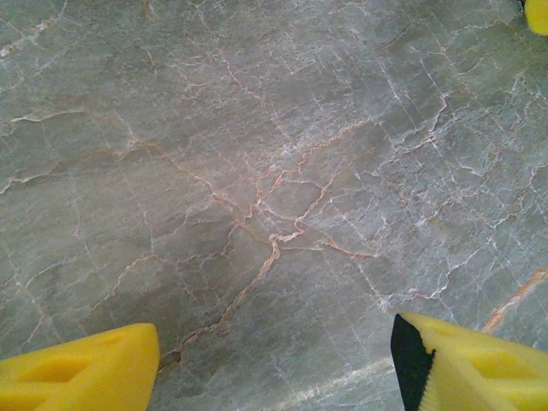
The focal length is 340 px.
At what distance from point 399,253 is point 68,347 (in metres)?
0.124

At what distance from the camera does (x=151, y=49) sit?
0.131 m

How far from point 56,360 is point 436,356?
80mm

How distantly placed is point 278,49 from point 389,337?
0.130 m

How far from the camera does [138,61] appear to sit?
0.424 ft

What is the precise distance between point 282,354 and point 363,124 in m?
0.102

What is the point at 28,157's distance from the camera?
0.387ft

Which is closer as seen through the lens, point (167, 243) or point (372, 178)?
point (167, 243)

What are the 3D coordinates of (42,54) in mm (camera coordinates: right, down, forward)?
(-83, -56, 122)

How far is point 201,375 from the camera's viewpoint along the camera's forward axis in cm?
12.3

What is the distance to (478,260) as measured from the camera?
6.04 inches

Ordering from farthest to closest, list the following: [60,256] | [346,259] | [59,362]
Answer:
[346,259]
[60,256]
[59,362]

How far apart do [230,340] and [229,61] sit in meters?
0.110

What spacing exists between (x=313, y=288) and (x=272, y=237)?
0.027 metres

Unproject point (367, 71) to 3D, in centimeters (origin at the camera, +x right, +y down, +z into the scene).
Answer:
(4.4, -6.1, 15.1)

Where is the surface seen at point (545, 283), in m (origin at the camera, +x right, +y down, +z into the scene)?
(0.133, 0.037, 0.160)

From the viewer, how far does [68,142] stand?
0.121 metres

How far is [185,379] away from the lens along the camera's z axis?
12.2cm

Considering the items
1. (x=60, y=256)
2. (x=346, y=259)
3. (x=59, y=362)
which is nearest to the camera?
(x=59, y=362)

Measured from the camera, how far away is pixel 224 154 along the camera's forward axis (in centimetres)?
13.3

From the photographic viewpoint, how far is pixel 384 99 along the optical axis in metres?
0.151

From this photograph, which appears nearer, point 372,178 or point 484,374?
point 484,374

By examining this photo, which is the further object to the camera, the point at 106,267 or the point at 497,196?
the point at 497,196
